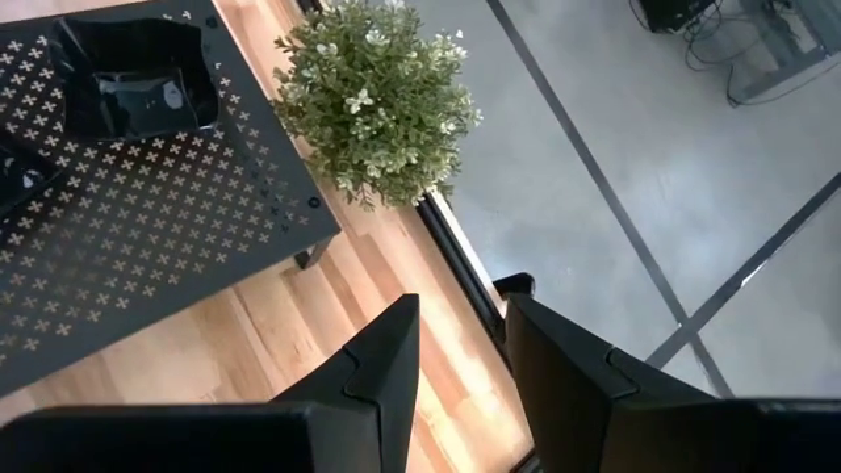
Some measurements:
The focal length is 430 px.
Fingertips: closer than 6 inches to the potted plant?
No
